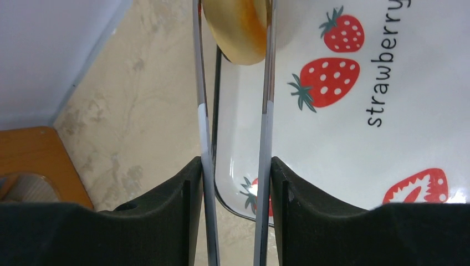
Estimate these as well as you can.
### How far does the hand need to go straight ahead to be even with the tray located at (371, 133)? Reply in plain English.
Projected onto the approach axis, the distance from the fingertips to the tray located at (371, 133) comes to 0.057 metres.

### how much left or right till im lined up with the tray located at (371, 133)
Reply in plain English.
The left/right gap between the gripper fingers and the tray located at (371, 133) measures 0.122 metres to the right.

